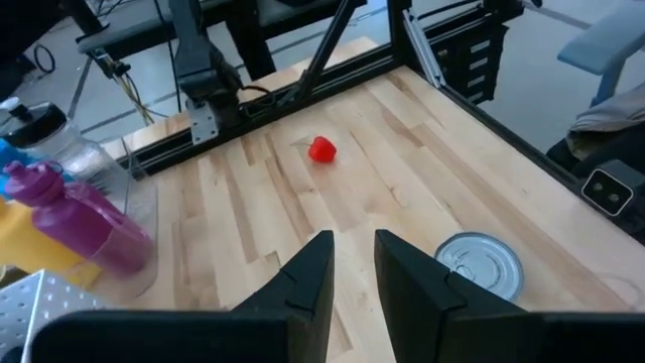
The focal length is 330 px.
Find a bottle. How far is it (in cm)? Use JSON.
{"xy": [77, 217], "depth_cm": 37.8}
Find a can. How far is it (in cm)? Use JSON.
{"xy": [476, 255], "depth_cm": 34.2}
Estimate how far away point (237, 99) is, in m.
0.60
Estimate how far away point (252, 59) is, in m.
0.90
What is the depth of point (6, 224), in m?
0.38
